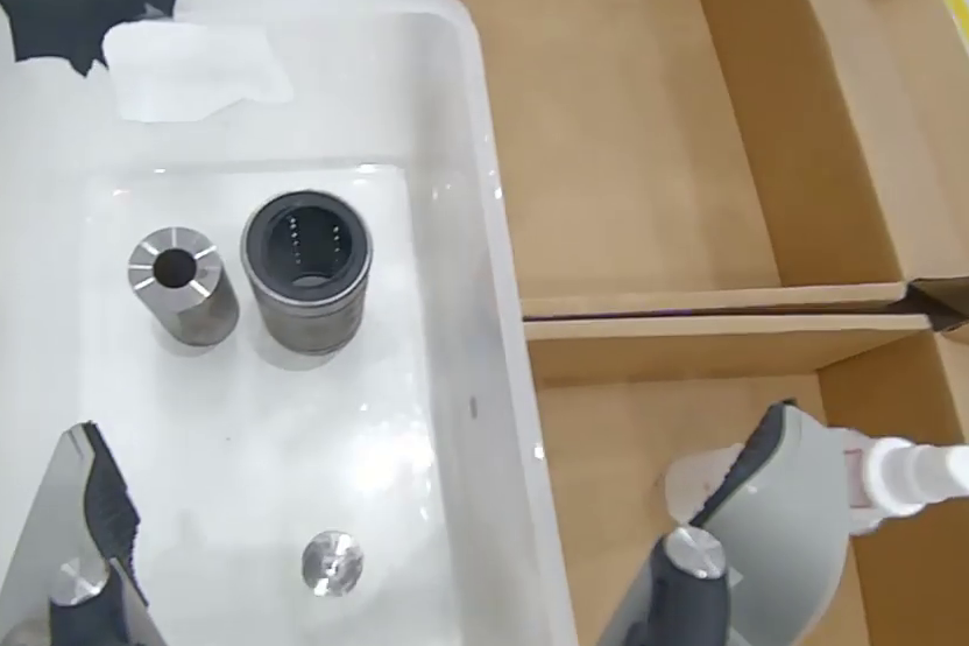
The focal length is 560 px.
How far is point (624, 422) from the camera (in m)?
0.292
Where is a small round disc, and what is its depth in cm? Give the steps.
Pixel: (331, 567)
Edge pixels: (333, 529), (333, 596)
Span in the image = 596 - 529 = 67 px
Actual span ≈ 3.1 cm
Distance from the camera = focal length * actual span / span in the image = 560 * 3.1 / 67 = 25.9 cm
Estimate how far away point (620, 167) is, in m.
0.325
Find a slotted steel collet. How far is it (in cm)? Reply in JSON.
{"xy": [181, 282], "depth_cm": 24.4}
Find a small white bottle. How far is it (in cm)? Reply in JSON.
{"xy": [921, 478], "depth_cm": 16.2}
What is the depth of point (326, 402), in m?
0.279
